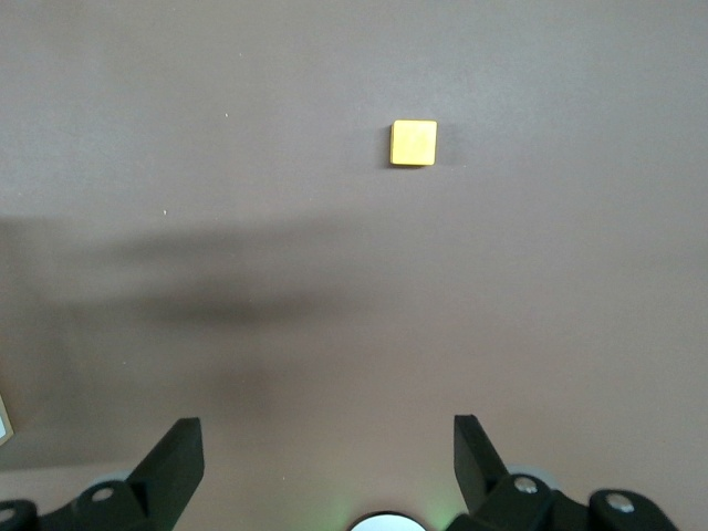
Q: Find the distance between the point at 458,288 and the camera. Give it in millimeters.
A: Approx. 596 millimeters.
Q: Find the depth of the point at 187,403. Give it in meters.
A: Approx. 0.649 meters.
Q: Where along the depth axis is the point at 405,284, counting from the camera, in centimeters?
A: Approx. 59.6 centimeters.
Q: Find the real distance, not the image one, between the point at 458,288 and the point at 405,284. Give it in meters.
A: Approx. 0.074 meters.
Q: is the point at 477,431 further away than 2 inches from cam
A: Yes.
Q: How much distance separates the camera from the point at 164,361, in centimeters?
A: Approx. 63.3 centimeters.
